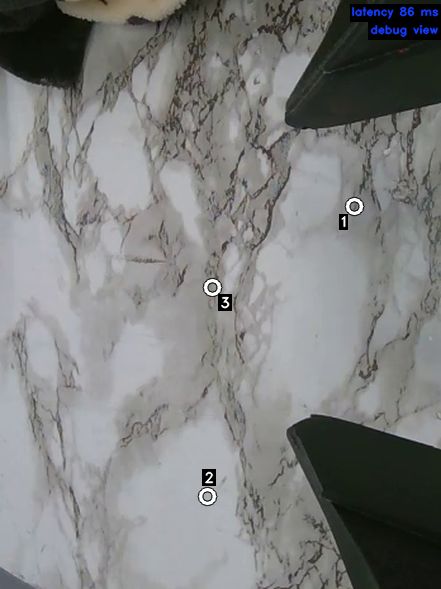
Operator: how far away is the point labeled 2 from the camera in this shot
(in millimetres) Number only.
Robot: 248
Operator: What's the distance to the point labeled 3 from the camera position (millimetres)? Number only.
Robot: 228
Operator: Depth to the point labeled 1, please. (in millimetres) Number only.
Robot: 188
